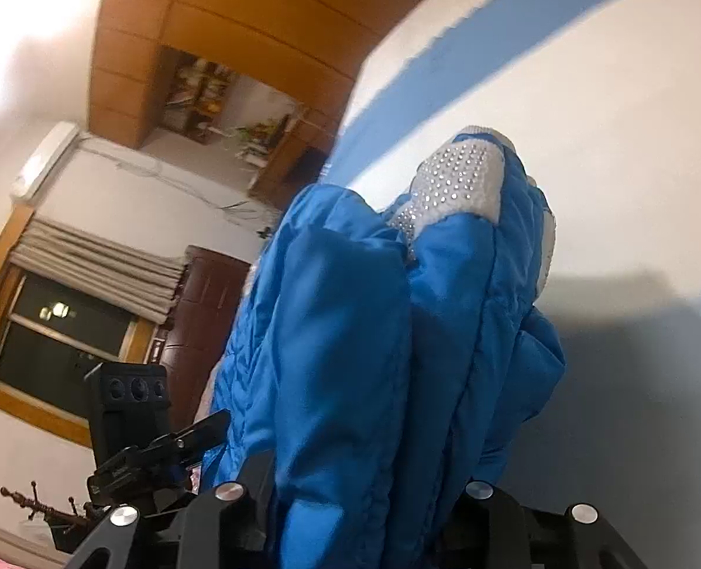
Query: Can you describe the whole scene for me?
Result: A puffy blue fabric item with pale, dotted patches fills the middle of a tilted view, with black gripper parts along the bottom edge. To the right is a broad white and blue surface. Behind on the left are wooden cabinets with open shelves, a window with a gathered blind, and a dark reddish-brown panel.
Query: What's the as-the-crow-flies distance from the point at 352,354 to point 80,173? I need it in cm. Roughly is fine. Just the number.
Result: 359
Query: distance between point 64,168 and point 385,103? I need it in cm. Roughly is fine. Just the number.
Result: 334
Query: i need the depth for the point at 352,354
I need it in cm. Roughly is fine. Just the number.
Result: 7
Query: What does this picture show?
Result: A black gripper is up close to a padded blue fabric item with a dotted pale grey patch, inside a furnished room.
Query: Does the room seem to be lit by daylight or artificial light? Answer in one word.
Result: Artificial
